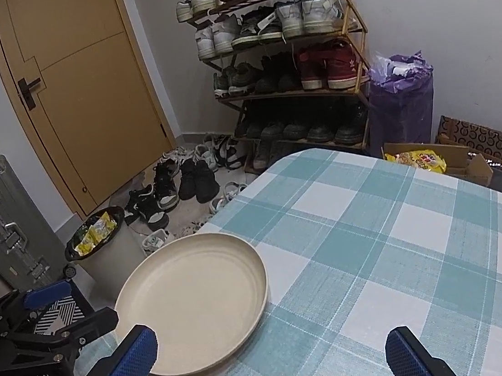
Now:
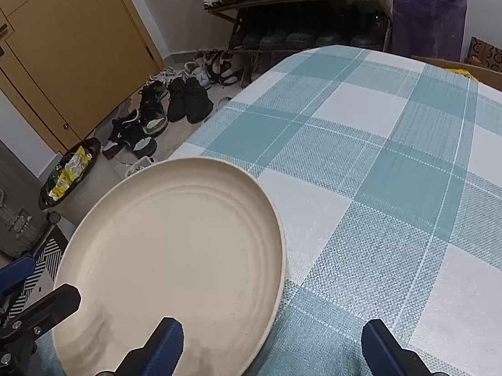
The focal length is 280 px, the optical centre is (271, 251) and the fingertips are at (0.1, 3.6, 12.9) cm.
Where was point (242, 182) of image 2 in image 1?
[245, 248]
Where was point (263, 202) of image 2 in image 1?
[257, 260]
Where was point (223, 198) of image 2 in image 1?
[233, 258]
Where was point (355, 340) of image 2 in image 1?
[307, 332]
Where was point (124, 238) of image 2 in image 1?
[169, 280]
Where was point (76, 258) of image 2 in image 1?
[131, 293]
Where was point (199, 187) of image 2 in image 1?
[217, 251]
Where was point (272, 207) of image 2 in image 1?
[263, 263]
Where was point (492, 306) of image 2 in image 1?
[395, 313]
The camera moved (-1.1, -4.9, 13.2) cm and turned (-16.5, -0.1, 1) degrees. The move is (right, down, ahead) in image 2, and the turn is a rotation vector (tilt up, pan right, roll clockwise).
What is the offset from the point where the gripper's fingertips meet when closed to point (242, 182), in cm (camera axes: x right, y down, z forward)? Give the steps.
Same point in image 1: (245, 248)
Lens distortion: too large to triangulate
Depth by eye ~ 18.6 cm
Right of the camera = (x - centre x) * depth / focal length = (242 - 271) * 18.6 / 280 = -1.9 cm
Down from the camera = (y - centre y) * depth / focal length = (182 - 251) * 18.6 / 280 = -4.6 cm
From the fingertips = (right, down, depth) - fingertips = (-1.9, -4.6, 18.6) - (0.1, 3.6, 12.9) = (-2.0, -8.2, 5.7) cm
Between the fingers? no
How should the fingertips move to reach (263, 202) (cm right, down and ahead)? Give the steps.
Same point in image 1: (257, 260)
Lens distortion: small
With the camera's turn undone = (257, 260) rotated by (16.5, 0.1, -1) degrees = (256, 178)
Shift in y = 178 - 202 = -24 px
Pixels from centre = 178 - 251 = -73 px
Depth = (focal length * move down - pixels from centre * move ahead) / shift = (280 * (-4.9) - (-73) * 13.2) / (-24) = (-1372 - (-963.6)) / (-24) = -408.4 / (-24) = 17.0 cm
Right of the camera = (x - centre x) * depth / focal length = (263 - 271) * 17.0 / 280 = -0.5 cm
Down from the camera = (y - centre y) * depth / focal length = (202 - 251) * 17.0 / 280 = -3.0 cm
From the fingertips = (right, down, depth) - fingertips = (-0.5, -3.0, 17.0) - (0.1, 3.6, 12.9) = (-0.6, -6.6, 4.1) cm
Between the fingers? no
